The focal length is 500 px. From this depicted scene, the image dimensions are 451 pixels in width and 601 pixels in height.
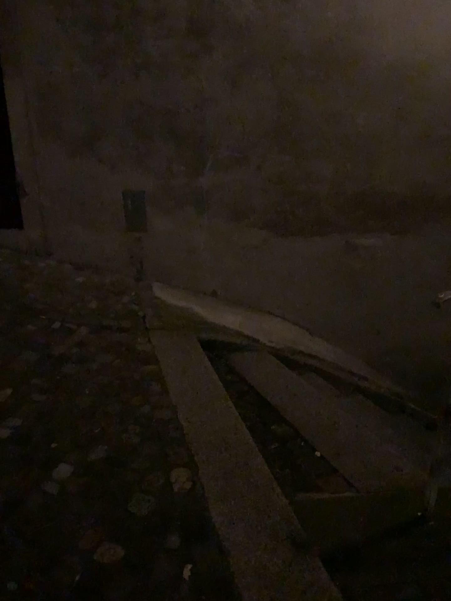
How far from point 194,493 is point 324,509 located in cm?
50

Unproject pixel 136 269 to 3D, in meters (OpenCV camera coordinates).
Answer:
(-0.67, -0.18, 3.77)

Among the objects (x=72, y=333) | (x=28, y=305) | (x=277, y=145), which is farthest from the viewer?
(x=277, y=145)

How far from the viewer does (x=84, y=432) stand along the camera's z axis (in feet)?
6.72

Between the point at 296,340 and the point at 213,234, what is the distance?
964 millimetres

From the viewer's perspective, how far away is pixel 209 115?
3.30 meters

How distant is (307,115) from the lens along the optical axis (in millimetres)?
3211

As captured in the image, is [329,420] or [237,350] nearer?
[329,420]

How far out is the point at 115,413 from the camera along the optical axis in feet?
7.25

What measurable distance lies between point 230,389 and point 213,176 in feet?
5.00

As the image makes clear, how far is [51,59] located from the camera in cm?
331

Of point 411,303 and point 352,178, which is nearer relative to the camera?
point 352,178

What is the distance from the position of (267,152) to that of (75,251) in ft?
5.24

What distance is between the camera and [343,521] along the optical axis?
1.81m

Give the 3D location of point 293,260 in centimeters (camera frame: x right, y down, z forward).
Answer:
(50, -24, 359)

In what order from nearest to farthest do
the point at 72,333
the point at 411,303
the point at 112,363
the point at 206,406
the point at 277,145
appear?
the point at 206,406, the point at 112,363, the point at 72,333, the point at 277,145, the point at 411,303

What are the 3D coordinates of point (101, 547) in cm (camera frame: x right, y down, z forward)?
(-37, 76, 150)

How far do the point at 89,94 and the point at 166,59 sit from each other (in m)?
0.58

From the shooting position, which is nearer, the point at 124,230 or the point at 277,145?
the point at 277,145

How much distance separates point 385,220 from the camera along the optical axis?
3.39m

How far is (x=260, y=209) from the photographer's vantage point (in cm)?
349

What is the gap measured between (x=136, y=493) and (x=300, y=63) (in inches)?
104

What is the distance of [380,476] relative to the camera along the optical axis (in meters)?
2.08
